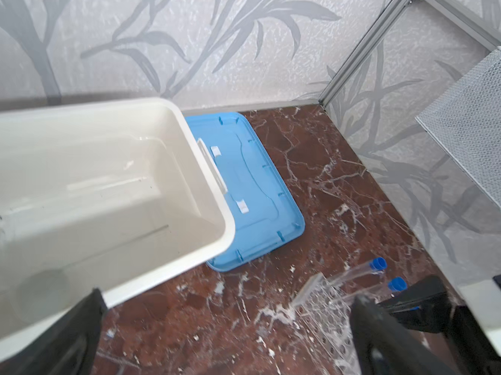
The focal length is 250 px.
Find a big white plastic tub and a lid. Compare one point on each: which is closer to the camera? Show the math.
Big white plastic tub: pixel (22, 208), depth ≈ 40.0 cm
Lid: pixel (267, 214), depth ≈ 54.5 cm
Compare the depths: 40.0 < 54.5
Answer: big white plastic tub
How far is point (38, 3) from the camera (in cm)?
36.7
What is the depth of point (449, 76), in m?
0.620
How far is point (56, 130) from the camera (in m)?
0.334
